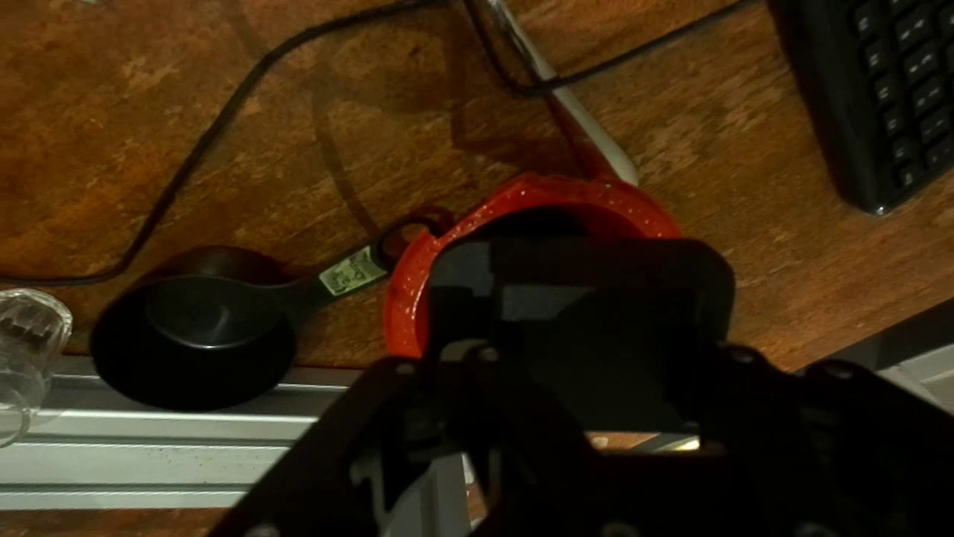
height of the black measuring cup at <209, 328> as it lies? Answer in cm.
3.9 centimetres
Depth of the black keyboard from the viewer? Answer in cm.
24.7 centimetres
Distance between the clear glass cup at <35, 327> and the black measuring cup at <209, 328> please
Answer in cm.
7.3 centimetres
